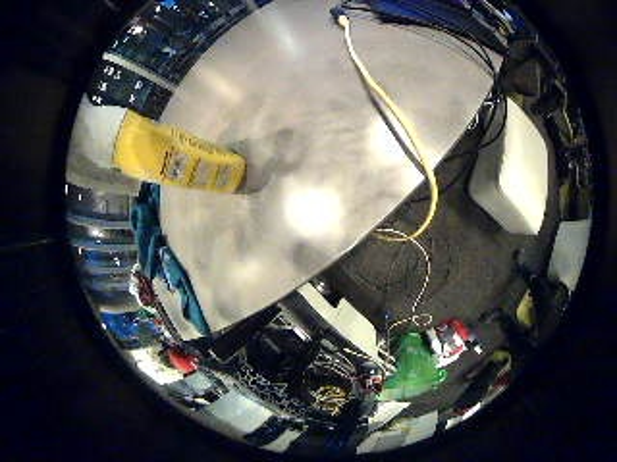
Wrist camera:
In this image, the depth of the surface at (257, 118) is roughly 6.6 in.
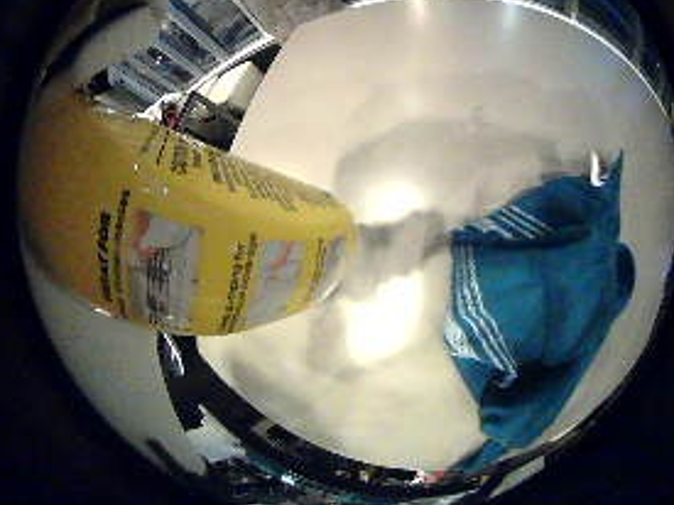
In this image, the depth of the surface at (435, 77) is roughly 6.0 in.
